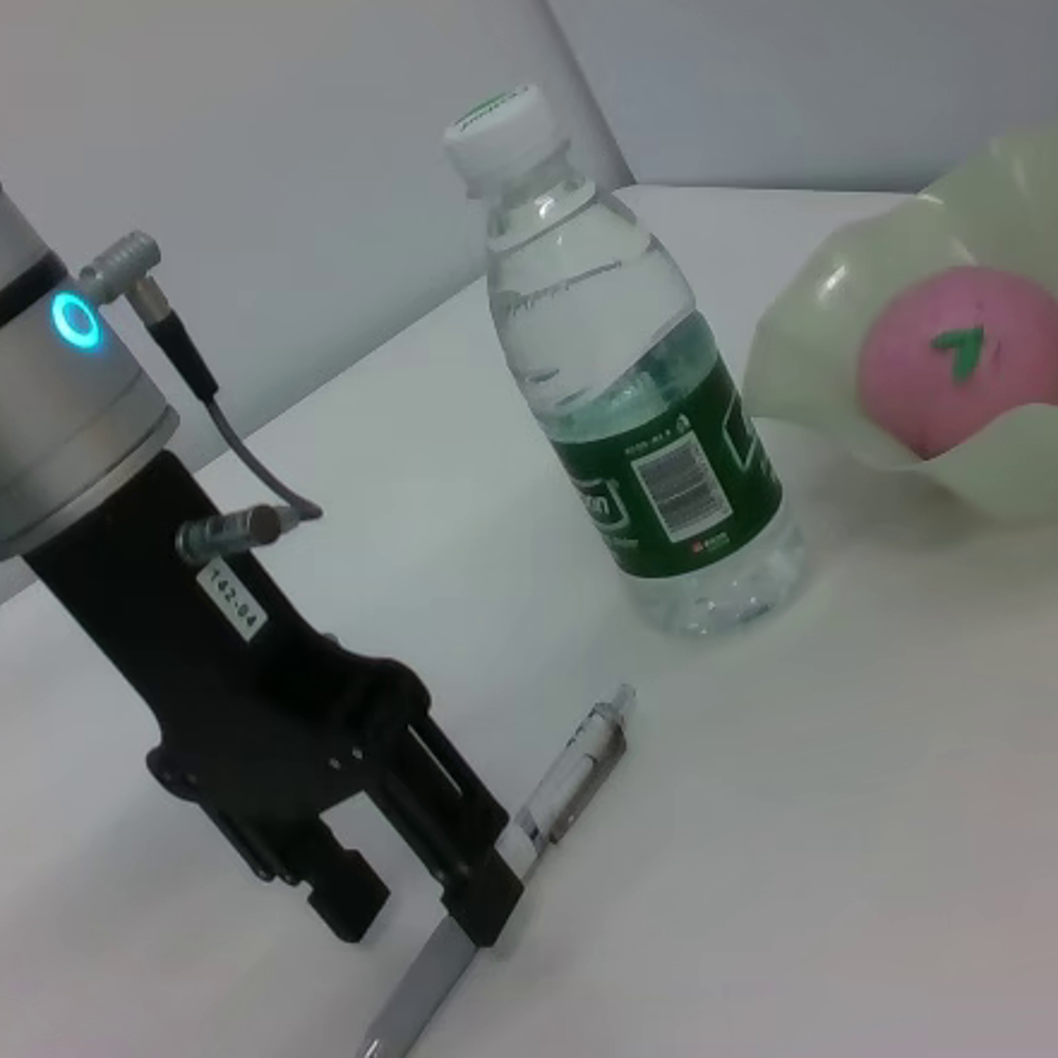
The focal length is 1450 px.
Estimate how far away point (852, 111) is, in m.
0.699
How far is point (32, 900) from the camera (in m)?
0.531
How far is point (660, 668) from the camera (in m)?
0.464
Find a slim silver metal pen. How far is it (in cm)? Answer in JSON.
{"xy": [531, 848], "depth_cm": 41.1}
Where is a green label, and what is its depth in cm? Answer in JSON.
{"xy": [680, 493], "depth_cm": 43.2}
